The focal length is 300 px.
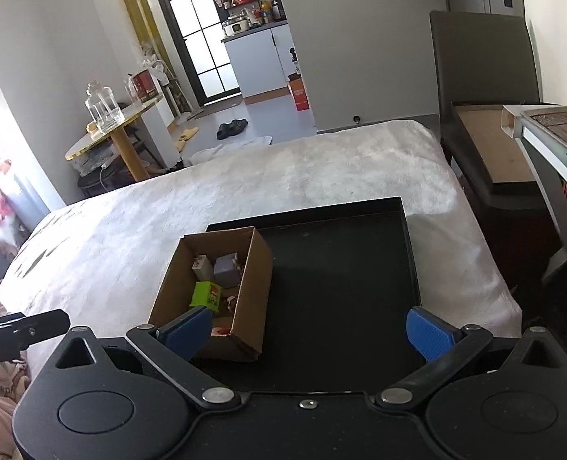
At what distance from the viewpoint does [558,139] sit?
0.733ft

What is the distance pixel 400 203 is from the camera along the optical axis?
0.487m

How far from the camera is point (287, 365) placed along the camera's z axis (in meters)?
0.375

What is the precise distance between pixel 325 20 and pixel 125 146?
3.708ft

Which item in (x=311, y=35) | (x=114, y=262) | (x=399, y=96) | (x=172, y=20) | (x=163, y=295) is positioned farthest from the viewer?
(x=172, y=20)

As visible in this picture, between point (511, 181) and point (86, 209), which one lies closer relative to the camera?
point (511, 181)

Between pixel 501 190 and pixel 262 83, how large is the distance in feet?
8.270

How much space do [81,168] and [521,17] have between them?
220.4 cm

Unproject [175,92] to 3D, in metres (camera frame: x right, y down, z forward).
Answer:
(-1.184, -1.474, 2.897)

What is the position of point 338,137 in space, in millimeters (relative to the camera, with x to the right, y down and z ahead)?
(146, -254, 790)

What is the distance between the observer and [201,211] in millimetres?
729

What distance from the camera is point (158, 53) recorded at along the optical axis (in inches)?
104.25

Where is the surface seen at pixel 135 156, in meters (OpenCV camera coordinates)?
(-0.674, -0.330, 1.228)

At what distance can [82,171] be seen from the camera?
1527 mm

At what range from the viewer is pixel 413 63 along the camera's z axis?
4.377 ft

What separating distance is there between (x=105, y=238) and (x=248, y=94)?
2.270 m

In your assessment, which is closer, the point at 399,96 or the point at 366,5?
the point at 366,5

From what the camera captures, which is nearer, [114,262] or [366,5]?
[114,262]

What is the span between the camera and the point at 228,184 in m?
0.792

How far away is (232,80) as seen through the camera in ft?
9.669

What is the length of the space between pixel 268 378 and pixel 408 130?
659 mm

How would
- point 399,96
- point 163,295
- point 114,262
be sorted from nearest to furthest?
point 163,295 → point 114,262 → point 399,96

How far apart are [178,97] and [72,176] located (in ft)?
5.910
